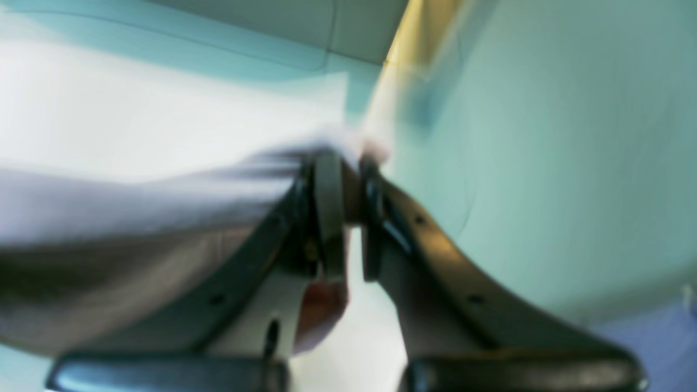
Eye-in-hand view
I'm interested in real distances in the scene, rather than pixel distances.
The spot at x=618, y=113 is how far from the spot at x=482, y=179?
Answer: 0.139 m.
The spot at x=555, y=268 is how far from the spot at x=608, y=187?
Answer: 0.062 m.
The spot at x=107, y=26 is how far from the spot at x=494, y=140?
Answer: 0.556 m.
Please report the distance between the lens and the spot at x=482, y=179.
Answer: 0.311 m.
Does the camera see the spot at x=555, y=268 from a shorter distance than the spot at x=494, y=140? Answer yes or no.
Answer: Yes.
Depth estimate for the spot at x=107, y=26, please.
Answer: 0.434 m.
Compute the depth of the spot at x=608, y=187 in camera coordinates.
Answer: 0.176 m.
